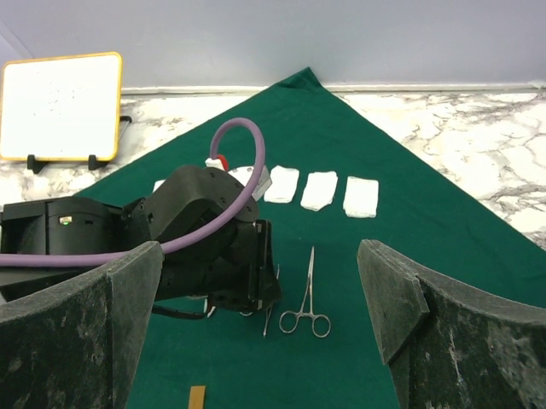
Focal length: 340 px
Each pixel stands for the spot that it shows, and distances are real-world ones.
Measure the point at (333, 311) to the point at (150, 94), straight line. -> Close to 65.2 cm.
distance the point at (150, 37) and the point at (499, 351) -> Looks like 79.6 cm.
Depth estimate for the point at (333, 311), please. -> I'd estimate 43.3 cm.
